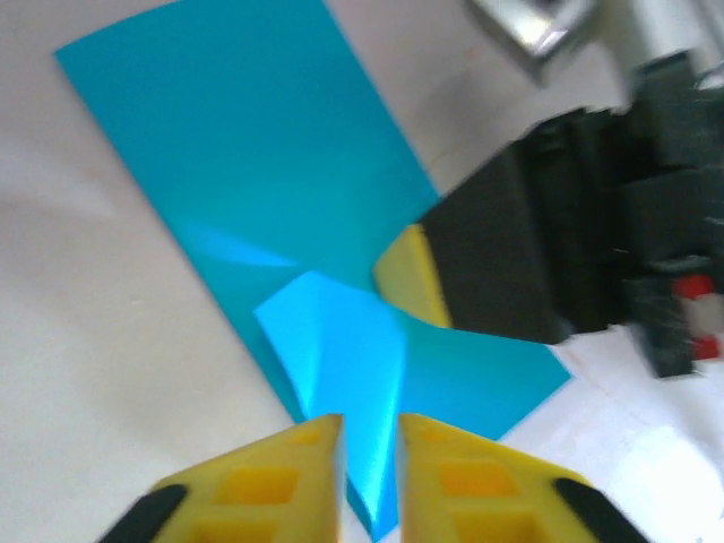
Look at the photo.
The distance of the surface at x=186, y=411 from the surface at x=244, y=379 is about 2.1 centimetres.
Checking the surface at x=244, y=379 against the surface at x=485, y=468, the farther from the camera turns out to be the surface at x=244, y=379.
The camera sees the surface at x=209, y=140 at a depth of 15.8 centimetres.
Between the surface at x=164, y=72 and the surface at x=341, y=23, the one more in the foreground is the surface at x=164, y=72.
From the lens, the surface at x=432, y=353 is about 18.0 centimetres away.
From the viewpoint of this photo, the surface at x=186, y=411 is 14.9 centimetres away.
